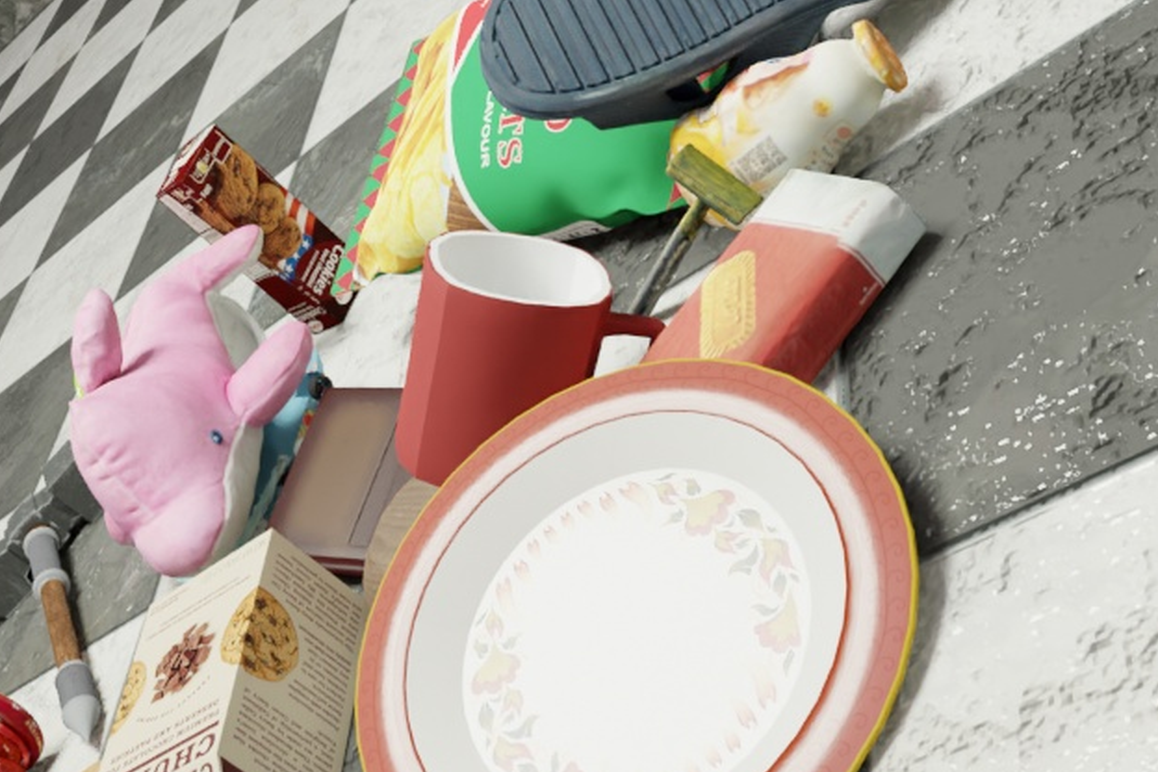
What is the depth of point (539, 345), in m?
0.734
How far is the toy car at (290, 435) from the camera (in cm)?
101.3
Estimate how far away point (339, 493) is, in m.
0.909
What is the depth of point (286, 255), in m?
1.091
